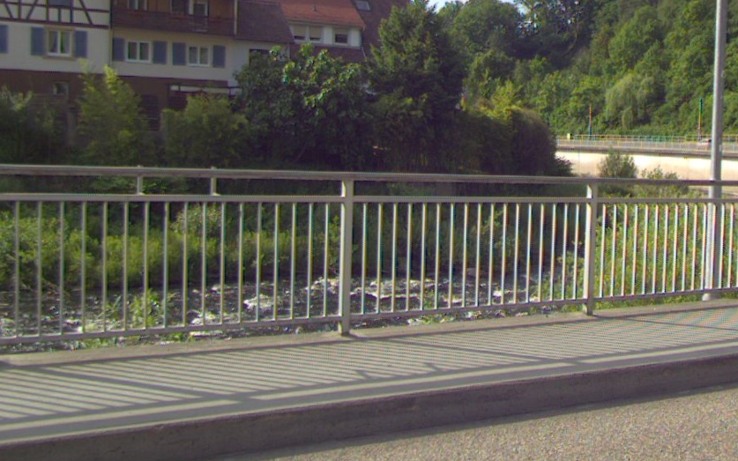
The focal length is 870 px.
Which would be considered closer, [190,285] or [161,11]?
[190,285]

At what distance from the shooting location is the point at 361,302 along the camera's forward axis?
695cm

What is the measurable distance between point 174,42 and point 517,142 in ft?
77.9

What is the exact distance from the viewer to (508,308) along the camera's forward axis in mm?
7569

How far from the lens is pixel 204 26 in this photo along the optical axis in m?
51.1

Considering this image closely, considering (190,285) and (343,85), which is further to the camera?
(343,85)

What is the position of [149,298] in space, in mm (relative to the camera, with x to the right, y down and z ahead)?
(-1667, 488, 6975)

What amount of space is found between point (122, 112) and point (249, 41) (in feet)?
27.5

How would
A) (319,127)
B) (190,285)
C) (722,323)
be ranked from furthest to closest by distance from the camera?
(319,127) → (722,323) → (190,285)

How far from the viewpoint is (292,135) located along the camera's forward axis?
2011 inches

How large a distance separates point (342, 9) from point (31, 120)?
28971mm

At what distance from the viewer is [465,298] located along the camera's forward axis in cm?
721

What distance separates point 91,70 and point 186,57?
9550 mm

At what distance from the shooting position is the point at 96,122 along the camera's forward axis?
42668 millimetres

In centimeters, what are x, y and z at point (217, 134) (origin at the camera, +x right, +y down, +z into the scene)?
(-762, -476, 4502)

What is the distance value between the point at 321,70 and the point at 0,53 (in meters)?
16.4

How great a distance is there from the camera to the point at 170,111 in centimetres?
4354

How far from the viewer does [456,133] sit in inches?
2053

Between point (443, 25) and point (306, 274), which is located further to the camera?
point (443, 25)

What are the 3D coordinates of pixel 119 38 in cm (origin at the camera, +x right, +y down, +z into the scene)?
(-1375, -1035, 4942)

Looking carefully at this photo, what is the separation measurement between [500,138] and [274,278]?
52.9 metres

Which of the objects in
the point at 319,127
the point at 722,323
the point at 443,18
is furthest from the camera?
the point at 443,18

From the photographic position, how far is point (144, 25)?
50.0m
